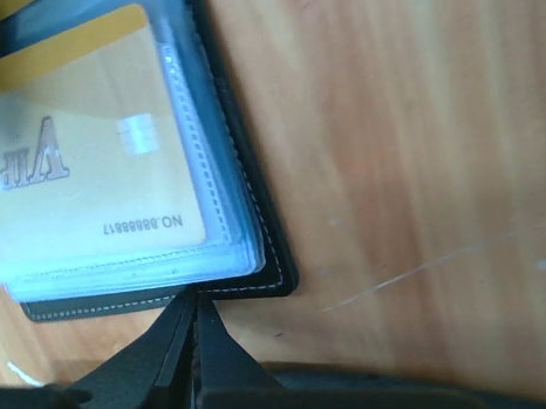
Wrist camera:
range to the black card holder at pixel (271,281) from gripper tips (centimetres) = 2.7
